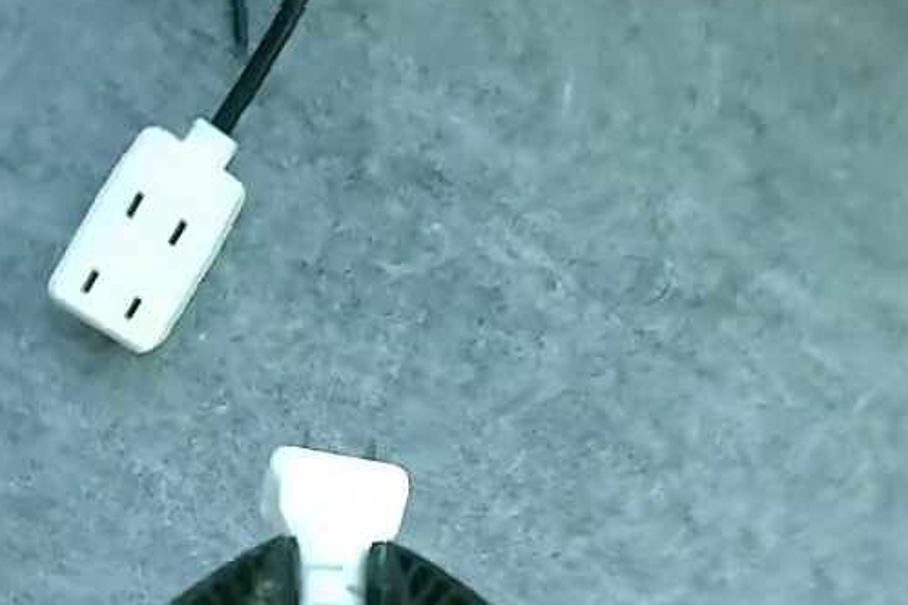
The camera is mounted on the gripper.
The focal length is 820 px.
The white two-prong plug seen at (x=336, y=496) sits 13.9 cm from the camera.
To grasp the outlet socket seen at (x=148, y=241), the gripper must open about 3.1 cm.
Based on the photo, the length of the outlet socket seen at (x=148, y=241) is estimated at 5.8 cm.
